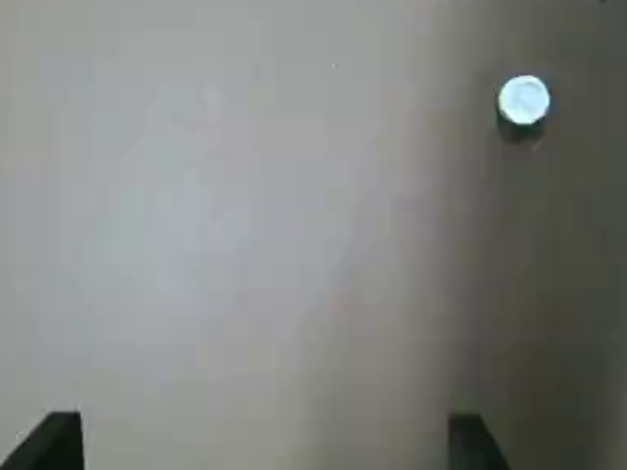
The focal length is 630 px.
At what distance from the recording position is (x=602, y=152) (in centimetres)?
56.2

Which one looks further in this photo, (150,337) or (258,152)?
(150,337)

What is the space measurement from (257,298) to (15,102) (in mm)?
292

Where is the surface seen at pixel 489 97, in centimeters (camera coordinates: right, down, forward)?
(15.6, -12.3, 55.5)

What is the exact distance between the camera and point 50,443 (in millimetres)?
124

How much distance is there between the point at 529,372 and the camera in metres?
0.617

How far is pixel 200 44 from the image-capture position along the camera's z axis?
0.553 metres

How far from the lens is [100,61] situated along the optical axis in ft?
1.836

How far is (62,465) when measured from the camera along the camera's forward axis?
0.131 m

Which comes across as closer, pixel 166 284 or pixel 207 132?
pixel 207 132

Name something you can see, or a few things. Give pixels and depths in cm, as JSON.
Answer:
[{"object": "clay ball", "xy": [524, 100], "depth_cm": 53.3}]

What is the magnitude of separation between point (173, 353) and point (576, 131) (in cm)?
43.7

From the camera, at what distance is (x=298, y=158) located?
57.5 cm

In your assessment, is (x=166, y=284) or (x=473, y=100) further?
(x=166, y=284)

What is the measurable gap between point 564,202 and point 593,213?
2.9 cm

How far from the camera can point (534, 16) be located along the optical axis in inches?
21.14

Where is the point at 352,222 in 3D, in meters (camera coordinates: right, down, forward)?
(0.036, -0.012, 0.588)

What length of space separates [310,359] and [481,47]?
0.334 metres
